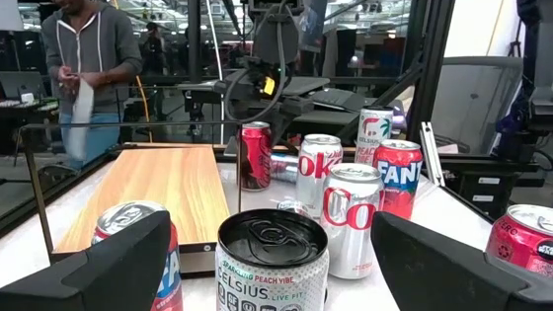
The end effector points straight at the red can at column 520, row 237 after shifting twenty centimetres to the right and eight centimetres down.
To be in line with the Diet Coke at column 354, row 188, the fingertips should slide ten centimetres to the right.
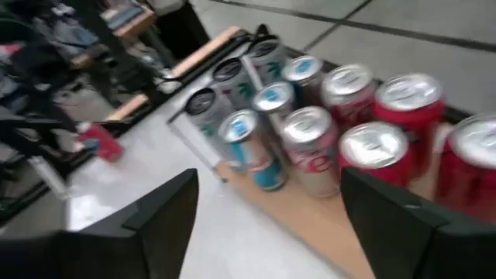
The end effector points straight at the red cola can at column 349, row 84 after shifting eleven centimetres to the right and one centimetre up.
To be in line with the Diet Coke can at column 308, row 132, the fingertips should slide six centimetres to the right.
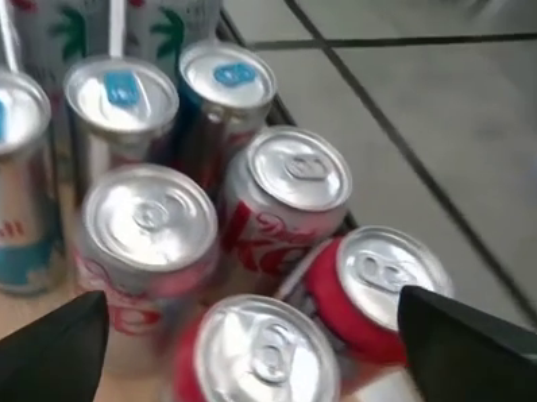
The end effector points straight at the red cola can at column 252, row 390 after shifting one centimetre to the right and five centimetres down.
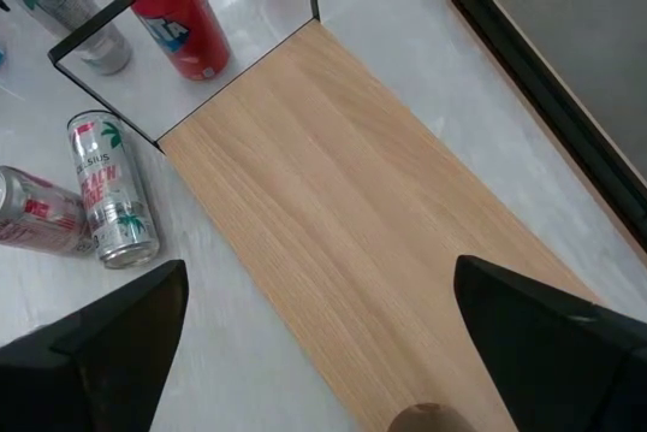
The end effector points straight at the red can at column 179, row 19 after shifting ten centimetres to the left and ten centimetres up.
